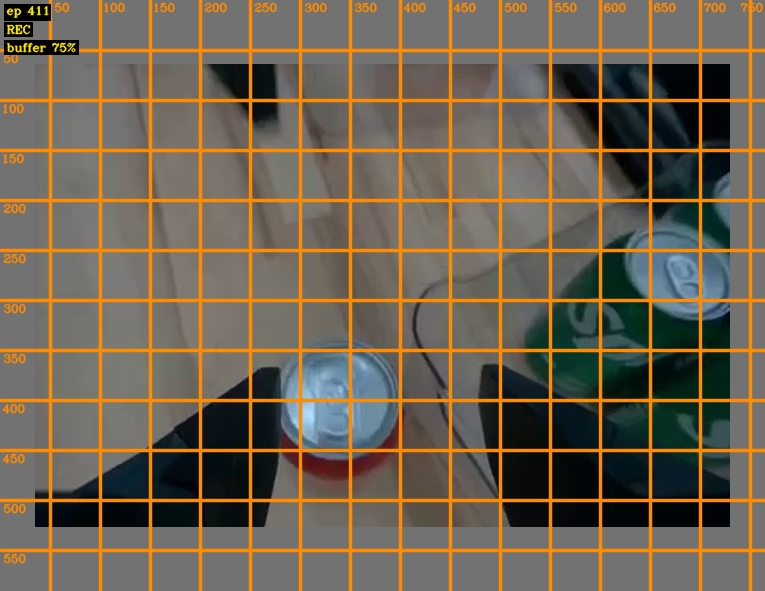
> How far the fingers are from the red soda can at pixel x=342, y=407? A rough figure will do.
Close to 112 millimeters.
